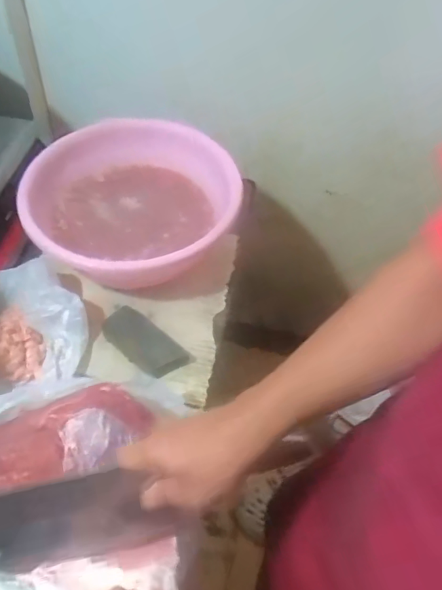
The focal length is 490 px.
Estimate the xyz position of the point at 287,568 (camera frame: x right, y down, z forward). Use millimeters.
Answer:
(64, 267, 477)

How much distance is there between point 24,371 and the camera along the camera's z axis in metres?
0.597

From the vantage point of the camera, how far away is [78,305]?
0.616m

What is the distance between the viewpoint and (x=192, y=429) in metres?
0.379

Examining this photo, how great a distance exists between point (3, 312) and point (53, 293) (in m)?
0.095

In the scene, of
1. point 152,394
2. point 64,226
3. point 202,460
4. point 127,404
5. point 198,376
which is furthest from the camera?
point 64,226

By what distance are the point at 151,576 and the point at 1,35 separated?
1.014 m

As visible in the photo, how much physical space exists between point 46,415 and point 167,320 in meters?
0.270

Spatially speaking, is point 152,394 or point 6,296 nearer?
point 152,394

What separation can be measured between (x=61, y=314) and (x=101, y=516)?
28.5 centimetres

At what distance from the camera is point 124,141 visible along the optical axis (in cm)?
75.4

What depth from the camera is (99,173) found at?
0.751 m

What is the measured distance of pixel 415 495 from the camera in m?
0.239

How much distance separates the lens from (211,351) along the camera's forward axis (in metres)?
0.652

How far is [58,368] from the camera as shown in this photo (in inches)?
23.80

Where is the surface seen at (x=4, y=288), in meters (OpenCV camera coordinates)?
(-0.306, -0.009, 0.665)

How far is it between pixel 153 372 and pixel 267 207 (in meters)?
0.613

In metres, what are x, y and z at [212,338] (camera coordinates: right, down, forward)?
(-0.012, 0.060, 0.669)

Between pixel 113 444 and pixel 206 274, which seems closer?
pixel 113 444

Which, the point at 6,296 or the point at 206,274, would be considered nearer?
the point at 6,296

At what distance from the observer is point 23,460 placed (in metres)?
0.408

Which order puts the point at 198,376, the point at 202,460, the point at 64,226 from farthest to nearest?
the point at 64,226 → the point at 198,376 → the point at 202,460

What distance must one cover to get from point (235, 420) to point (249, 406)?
1.6cm
